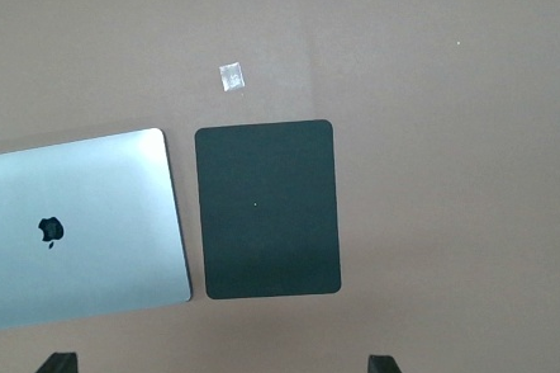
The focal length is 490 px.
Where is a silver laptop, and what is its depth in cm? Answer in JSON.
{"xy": [55, 232], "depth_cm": 59.4}
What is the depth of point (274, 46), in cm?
57.4
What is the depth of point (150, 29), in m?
0.58
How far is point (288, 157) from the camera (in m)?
0.58
